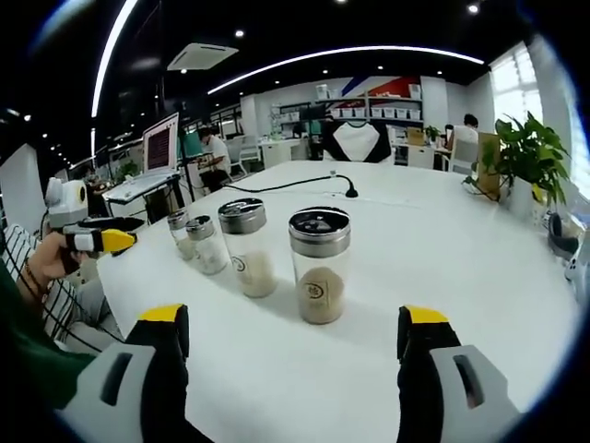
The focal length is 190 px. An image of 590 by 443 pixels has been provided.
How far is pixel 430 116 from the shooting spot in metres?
3.23

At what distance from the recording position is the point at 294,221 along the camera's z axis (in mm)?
164

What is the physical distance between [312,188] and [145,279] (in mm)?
542

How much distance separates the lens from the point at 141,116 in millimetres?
3424

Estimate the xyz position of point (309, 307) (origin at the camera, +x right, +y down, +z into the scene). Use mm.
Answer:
(16, 89, 185)

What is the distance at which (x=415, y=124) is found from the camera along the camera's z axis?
3.51 metres

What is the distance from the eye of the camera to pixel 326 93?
14.293 ft

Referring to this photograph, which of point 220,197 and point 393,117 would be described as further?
point 393,117

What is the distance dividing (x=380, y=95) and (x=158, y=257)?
536.1cm

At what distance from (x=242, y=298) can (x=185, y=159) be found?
71.30 inches

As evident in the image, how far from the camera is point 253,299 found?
0.24m

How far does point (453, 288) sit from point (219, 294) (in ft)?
1.10

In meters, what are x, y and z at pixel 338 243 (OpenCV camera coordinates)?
(0.036, 0.017, 0.150)

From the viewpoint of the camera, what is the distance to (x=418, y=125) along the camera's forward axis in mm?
3489

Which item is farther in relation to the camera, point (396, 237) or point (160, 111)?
point (160, 111)

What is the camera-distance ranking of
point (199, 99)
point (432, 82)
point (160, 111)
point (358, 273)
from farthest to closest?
1. point (432, 82)
2. point (199, 99)
3. point (160, 111)
4. point (358, 273)

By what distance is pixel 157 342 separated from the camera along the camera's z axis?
5.6cm

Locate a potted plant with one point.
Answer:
(530,166)
